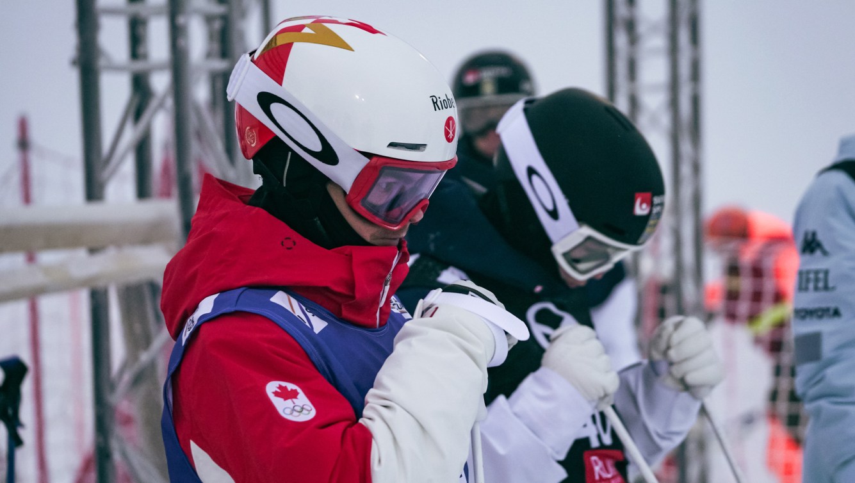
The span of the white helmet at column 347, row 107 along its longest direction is 0.27 m.
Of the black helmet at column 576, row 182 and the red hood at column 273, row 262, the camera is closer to the red hood.
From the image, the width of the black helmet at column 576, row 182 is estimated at 0.25 m.
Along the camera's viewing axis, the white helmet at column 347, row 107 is 1.35 m out.
